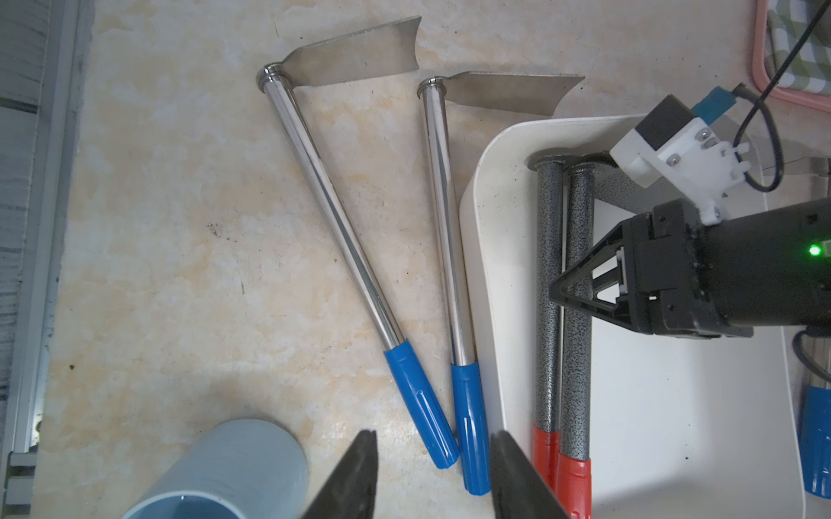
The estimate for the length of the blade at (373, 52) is 0.111 m.
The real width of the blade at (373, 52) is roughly 0.040 m.
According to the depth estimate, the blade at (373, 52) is 0.247 m from the camera.
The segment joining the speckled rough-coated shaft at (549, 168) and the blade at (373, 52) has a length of 0.175 m.
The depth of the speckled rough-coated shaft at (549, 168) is 0.243 m.
